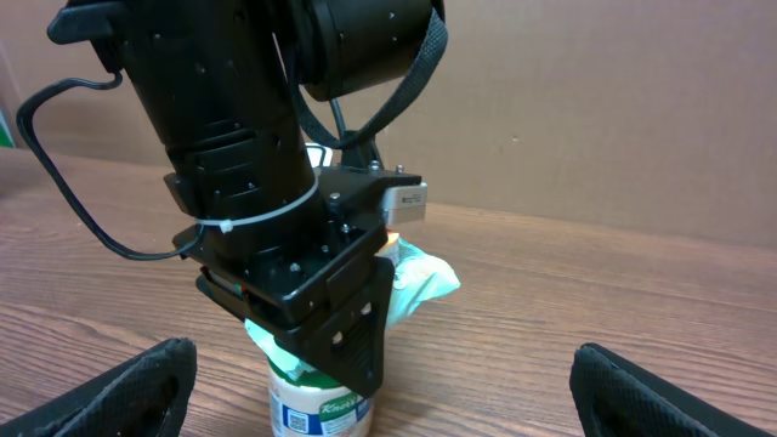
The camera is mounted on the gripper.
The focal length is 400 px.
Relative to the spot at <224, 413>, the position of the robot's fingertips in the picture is higher.
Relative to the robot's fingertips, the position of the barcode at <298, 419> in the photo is lower.
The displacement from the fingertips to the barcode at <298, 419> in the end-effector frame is 0.046 m left, 0.113 m down and 0.072 m forward.
